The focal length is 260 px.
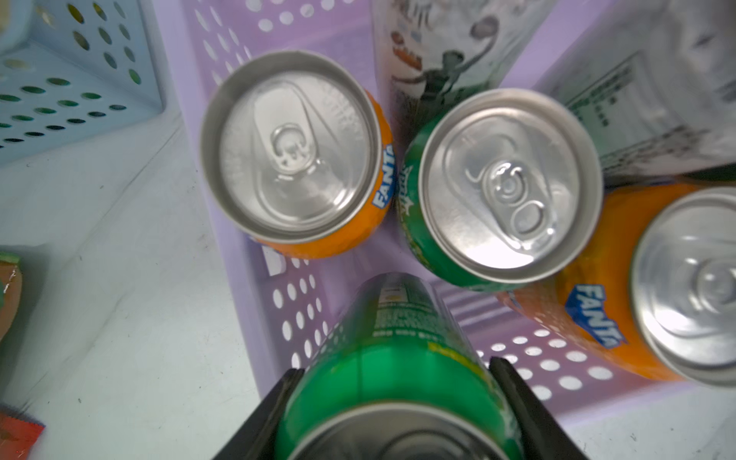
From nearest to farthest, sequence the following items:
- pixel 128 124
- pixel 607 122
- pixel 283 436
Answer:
pixel 283 436
pixel 607 122
pixel 128 124

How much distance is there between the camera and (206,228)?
0.187 m

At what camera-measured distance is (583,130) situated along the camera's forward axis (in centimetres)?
7.0

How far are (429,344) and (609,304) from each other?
2.44 inches

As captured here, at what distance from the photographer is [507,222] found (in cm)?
7.2

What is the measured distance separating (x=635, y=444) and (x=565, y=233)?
225 mm

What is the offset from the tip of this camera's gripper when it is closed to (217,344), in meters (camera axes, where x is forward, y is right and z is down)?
(0.092, -0.119, 0.027)

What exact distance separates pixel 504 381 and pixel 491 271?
27 mm

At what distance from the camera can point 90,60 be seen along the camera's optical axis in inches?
5.42

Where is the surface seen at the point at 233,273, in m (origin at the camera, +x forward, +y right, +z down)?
(0.105, -0.060, 0.016)

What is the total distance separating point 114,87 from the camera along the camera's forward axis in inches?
6.02

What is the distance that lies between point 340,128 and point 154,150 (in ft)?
0.638

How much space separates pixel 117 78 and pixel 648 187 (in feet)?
0.864

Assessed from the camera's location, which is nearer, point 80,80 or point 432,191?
point 432,191

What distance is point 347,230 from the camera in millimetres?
77

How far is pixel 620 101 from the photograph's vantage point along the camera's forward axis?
76 mm

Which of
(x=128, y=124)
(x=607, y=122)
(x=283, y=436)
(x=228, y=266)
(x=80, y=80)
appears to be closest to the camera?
(x=283, y=436)

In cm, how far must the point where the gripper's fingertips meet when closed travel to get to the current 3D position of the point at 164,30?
15.9

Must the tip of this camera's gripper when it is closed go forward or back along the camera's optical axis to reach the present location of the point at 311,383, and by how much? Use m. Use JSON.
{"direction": "back", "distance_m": 0.035}

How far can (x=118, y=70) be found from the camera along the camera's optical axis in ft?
0.505

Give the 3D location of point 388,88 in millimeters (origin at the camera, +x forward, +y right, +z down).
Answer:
(91, 3, -47)

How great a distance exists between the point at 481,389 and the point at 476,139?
0.195 ft

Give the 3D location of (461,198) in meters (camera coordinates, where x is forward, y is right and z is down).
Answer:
(0.073, 0.023, -0.009)

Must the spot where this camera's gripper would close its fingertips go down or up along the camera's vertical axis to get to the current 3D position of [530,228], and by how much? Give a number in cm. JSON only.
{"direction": "up", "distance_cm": 5.1}

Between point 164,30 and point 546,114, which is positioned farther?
point 164,30

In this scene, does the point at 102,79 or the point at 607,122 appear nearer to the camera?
the point at 607,122

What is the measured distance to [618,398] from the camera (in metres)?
0.107
